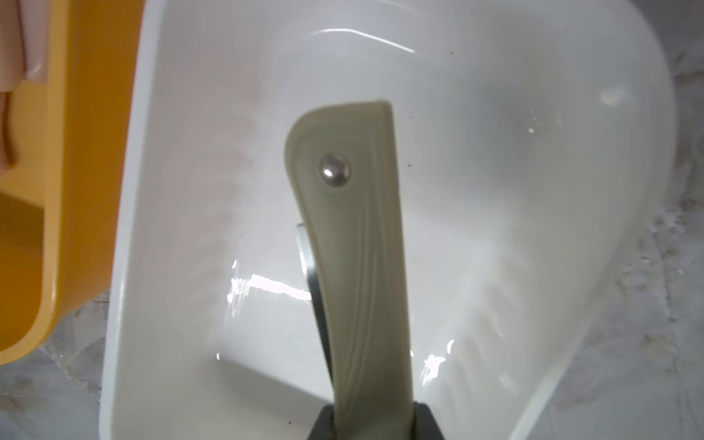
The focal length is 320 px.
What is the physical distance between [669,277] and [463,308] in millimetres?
108

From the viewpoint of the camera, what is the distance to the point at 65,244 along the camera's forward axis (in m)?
0.124

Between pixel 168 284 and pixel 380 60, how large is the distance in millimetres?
134

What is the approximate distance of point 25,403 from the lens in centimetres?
23.9

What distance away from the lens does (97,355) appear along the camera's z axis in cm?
22.0

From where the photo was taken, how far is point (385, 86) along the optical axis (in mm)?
154

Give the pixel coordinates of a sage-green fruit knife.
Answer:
(356,263)

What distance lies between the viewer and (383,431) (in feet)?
0.252

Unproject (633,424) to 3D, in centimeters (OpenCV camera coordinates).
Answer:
(16.8, 11.4, 16.9)

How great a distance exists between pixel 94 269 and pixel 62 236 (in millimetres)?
26

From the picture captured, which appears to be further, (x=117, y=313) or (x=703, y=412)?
(x=703, y=412)

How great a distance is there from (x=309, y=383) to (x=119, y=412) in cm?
9.3

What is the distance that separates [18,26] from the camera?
0.160 meters

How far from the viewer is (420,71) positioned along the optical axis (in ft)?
0.495

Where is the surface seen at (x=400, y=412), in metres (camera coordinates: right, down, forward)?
(0.012, 0.045, 0.076)

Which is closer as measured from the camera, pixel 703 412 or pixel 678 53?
pixel 678 53

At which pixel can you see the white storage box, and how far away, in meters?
[492,107], 0.148 meters

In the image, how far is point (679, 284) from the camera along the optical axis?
15.1 centimetres

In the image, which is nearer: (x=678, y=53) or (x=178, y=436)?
(x=678, y=53)
